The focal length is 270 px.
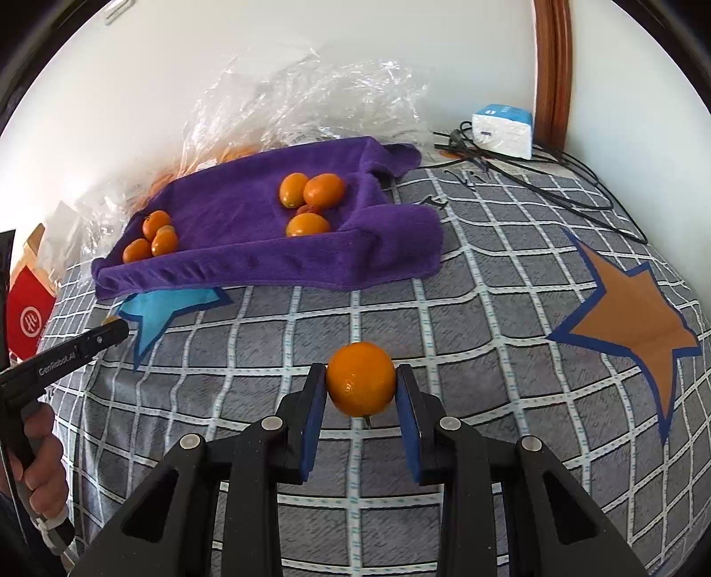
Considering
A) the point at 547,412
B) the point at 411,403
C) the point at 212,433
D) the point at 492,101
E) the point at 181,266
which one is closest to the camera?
the point at 411,403

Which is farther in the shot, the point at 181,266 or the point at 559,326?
the point at 181,266

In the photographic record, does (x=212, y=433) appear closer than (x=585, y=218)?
Yes

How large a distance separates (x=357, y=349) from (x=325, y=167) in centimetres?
27.0

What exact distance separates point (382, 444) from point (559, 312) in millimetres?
139

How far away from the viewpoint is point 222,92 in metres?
0.30

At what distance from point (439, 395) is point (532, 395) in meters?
0.05

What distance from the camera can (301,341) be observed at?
16.7 centimetres

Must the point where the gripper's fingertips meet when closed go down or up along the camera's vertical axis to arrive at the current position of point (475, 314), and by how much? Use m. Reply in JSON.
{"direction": "up", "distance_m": 0.029}

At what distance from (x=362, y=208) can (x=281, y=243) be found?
6.5 centimetres

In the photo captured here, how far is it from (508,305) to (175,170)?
0.55 m

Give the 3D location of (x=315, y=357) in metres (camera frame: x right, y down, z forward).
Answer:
(-0.027, 0.033, 0.159)

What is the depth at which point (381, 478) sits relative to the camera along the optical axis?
0.11m

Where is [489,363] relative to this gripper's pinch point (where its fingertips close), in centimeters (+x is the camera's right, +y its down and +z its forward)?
(6.9, -0.4, 0.5)

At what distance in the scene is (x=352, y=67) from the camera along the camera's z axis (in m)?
0.28

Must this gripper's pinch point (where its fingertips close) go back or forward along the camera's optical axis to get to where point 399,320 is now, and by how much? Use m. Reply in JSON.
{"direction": "forward", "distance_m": 0.037}

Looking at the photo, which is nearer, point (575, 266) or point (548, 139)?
point (575, 266)

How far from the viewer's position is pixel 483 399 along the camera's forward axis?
12.5cm

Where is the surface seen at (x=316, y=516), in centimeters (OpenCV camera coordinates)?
(-2.1, 10.2, 10.0)

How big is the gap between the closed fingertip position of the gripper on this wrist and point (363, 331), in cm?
4.1

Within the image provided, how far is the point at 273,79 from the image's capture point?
32.0 cm

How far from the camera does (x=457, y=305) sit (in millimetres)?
166

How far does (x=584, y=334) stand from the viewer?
0.13m

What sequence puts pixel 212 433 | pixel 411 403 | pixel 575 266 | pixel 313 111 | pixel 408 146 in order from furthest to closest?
pixel 313 111, pixel 408 146, pixel 575 266, pixel 212 433, pixel 411 403

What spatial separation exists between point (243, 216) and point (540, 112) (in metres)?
0.57

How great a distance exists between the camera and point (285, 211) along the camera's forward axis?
0.832ft

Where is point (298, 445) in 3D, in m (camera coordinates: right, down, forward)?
(-0.018, 0.041, 0.069)
